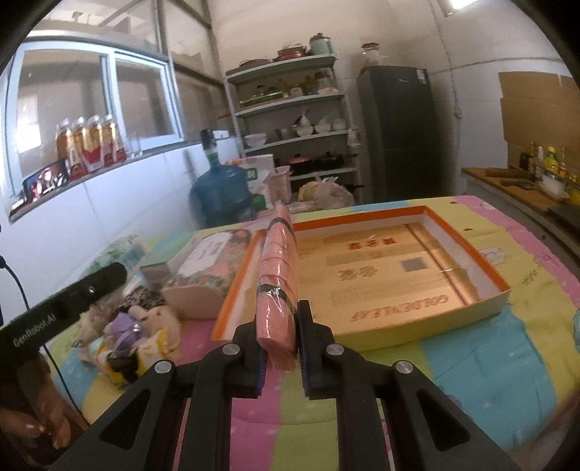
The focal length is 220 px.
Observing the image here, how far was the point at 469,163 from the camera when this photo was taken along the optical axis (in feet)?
4.077

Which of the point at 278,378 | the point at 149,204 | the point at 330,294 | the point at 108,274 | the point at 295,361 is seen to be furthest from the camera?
the point at 149,204

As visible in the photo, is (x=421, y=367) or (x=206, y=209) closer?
(x=421, y=367)

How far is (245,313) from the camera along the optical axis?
247 millimetres

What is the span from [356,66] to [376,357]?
238.2cm

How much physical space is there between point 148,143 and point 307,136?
1.321 metres

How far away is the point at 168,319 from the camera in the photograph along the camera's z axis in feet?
0.732

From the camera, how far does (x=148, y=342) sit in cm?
17.2

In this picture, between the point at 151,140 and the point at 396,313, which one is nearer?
the point at 396,313

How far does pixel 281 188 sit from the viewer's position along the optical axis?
1436mm

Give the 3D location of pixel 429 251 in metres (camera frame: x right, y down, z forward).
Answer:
(0.201, 0.005, 0.266)

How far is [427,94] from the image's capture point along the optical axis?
3.929 ft

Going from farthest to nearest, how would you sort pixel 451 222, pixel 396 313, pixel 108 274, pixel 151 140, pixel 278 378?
pixel 151 140
pixel 451 222
pixel 396 313
pixel 278 378
pixel 108 274

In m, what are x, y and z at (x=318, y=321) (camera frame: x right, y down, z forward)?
(0.033, 0.074, 0.217)

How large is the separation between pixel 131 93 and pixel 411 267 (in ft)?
3.917

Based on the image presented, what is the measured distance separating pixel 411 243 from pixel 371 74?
1697mm

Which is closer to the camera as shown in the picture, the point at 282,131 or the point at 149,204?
the point at 149,204

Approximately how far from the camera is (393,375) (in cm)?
6.2

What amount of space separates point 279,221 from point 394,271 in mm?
186

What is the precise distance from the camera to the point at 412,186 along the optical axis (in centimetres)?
164.6

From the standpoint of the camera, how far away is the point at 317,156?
2002 mm

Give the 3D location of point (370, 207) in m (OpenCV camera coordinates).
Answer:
(0.184, -0.088, 0.457)

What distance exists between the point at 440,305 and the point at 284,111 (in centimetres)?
215.3
